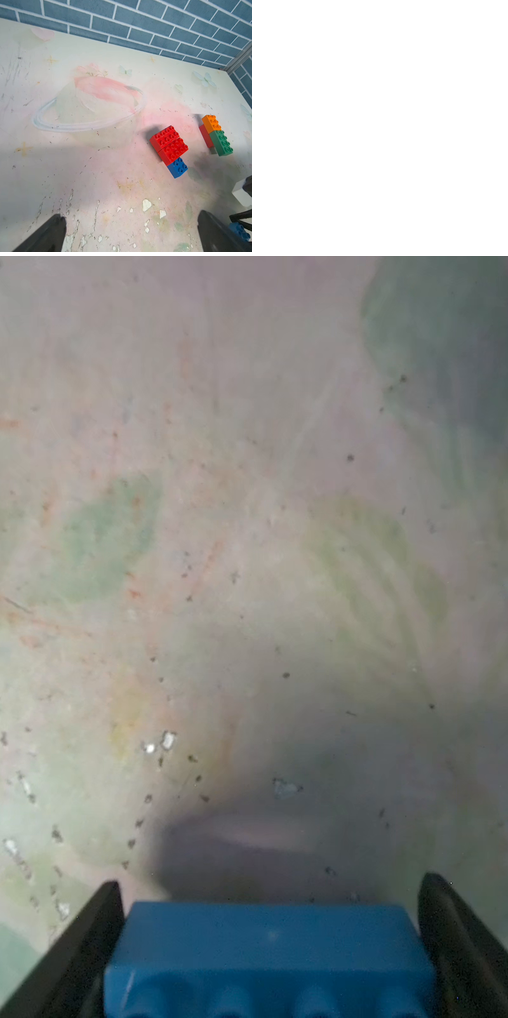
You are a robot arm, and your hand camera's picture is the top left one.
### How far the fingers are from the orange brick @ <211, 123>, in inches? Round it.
14 inches

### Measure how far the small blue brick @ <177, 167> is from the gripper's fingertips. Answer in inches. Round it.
9 inches

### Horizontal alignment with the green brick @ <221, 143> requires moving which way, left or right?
right

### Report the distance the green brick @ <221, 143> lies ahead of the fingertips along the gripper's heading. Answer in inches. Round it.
10 inches

